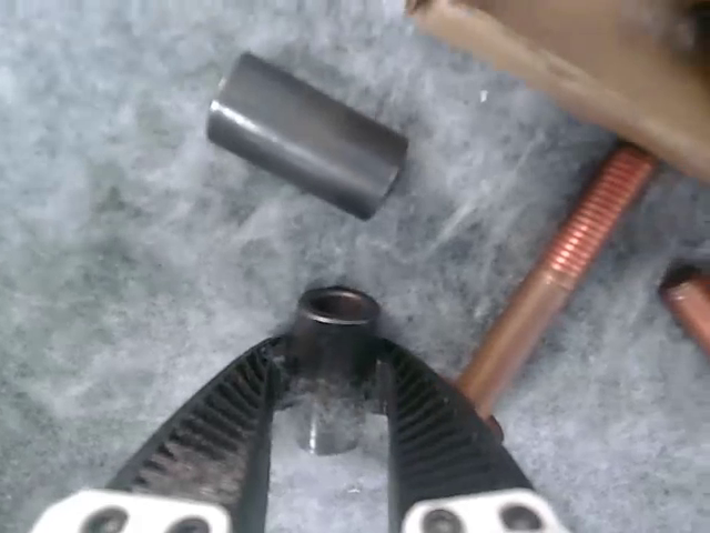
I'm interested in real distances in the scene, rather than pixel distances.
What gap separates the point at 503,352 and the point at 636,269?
0.037 metres

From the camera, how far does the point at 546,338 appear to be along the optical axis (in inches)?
4.92

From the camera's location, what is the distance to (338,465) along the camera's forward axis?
13.5cm

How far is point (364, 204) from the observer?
10.1cm

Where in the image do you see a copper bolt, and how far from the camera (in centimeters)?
(555,287), 11.3 centimeters

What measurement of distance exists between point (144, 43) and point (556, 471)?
14.4 cm

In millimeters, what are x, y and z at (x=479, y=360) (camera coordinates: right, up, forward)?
(28, -23, 122)

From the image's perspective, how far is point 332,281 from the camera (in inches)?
4.71

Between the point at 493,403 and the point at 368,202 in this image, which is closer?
the point at 368,202

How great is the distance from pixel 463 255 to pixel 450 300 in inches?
0.44

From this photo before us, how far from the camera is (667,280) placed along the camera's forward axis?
0.119m

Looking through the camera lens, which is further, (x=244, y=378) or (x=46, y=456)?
(x=46, y=456)

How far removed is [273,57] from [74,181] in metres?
0.052

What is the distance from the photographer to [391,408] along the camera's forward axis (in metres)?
0.106

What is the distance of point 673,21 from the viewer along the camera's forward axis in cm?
10.0

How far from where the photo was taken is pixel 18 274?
0.116 meters

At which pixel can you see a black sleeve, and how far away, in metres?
(307, 136), 0.096 metres

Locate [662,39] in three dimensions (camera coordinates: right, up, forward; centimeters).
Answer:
(5.9, 4.6, 10.0)
